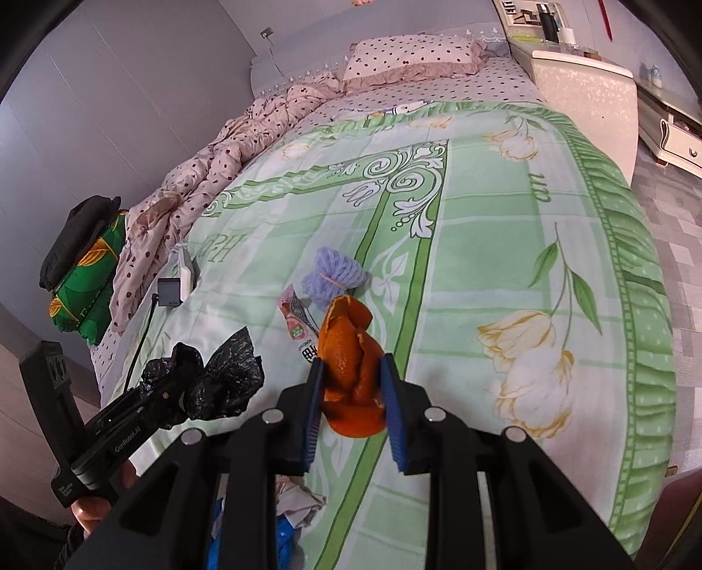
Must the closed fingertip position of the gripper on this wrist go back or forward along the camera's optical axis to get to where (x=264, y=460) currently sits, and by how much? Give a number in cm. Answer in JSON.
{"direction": "back", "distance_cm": 6.9}

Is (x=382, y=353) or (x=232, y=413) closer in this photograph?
(x=382, y=353)

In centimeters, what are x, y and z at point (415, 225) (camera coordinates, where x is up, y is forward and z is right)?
(9.4, 33.0, 8.2)

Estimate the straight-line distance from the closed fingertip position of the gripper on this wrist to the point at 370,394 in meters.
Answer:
0.02

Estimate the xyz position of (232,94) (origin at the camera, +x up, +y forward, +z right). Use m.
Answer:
(1.696, 1.598, -0.983)

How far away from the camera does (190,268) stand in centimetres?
50.2

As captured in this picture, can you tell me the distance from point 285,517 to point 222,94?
8.142ft

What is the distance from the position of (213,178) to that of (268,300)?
36.21 inches

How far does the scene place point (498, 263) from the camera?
0.789 ft

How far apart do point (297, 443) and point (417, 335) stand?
0.20 m

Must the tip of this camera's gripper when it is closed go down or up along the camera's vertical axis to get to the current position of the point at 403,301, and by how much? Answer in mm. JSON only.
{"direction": "up", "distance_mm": 34}

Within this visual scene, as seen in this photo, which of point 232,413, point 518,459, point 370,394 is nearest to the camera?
point 518,459

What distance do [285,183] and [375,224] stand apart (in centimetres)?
32.8

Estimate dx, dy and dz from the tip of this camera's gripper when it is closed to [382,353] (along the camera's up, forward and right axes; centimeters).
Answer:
(1.0, 0.1, 1.4)

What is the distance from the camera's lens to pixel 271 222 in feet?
1.66

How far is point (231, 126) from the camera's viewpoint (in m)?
1.35

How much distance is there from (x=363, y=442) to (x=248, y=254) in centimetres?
38.7

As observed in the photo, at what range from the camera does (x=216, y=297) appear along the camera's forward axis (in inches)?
17.10

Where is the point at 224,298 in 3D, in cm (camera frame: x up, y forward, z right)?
(0.1, 42.3, -21.4)

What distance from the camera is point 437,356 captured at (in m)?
0.23

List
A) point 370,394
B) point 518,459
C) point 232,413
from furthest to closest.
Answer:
1. point 232,413
2. point 370,394
3. point 518,459

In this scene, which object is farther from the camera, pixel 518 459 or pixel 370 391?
pixel 370 391

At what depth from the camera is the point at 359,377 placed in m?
0.12

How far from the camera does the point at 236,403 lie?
191 mm

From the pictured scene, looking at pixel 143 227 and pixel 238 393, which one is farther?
pixel 143 227

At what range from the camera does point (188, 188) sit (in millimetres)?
954

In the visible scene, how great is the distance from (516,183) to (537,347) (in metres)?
0.22
